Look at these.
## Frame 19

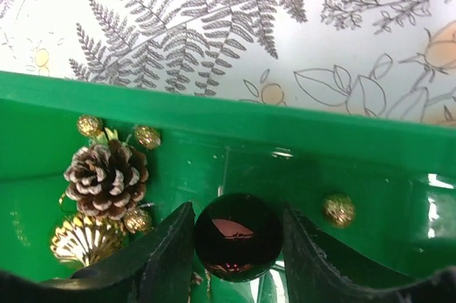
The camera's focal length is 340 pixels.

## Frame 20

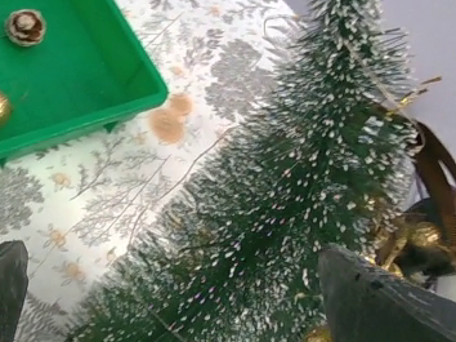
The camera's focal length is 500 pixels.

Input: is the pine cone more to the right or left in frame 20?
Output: left
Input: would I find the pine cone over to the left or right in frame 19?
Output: left
